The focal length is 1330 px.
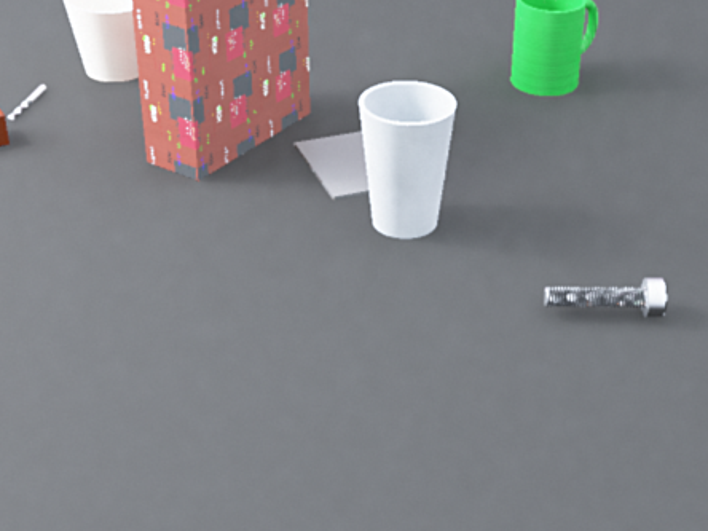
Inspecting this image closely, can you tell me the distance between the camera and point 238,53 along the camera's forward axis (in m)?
1.19

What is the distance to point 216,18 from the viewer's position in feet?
3.77

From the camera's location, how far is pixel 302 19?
1252mm

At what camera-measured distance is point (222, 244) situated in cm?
111.3

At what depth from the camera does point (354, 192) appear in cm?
117.9

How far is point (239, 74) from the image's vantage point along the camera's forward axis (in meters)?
1.20

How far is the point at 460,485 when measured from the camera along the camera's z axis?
867 mm

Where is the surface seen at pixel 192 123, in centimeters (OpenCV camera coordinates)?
(-14.0, -12.3, 117.0)

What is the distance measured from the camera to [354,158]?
1230mm

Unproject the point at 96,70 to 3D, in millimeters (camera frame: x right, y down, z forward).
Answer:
(-258, -196, 1367)

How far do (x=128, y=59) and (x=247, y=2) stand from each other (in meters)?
0.23

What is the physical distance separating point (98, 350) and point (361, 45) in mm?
583

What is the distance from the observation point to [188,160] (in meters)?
1.20

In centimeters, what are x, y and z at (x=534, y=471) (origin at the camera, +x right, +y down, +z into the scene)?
(12.0, 13.7, 87.7)

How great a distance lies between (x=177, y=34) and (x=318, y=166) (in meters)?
0.18
